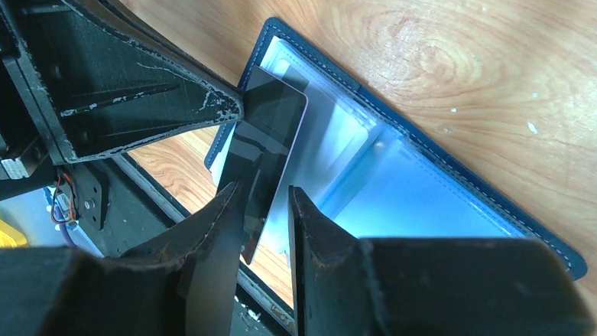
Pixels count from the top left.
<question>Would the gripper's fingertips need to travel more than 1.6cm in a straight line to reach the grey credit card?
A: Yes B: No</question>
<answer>A</answer>
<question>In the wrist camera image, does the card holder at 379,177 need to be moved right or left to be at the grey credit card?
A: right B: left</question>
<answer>B</answer>
